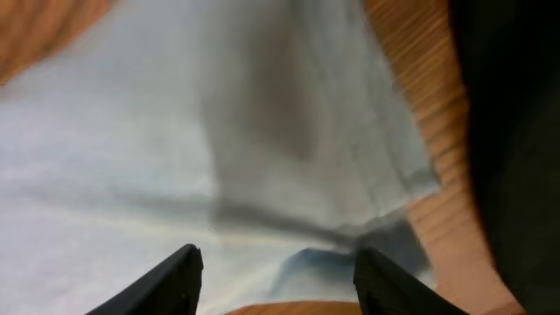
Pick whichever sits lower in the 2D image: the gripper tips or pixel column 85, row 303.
Pixel column 85, row 303
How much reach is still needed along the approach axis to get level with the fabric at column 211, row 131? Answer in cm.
5.8 cm
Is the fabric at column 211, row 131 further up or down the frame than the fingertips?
Up
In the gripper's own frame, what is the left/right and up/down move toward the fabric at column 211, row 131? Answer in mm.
Left 32 mm; up 25 mm
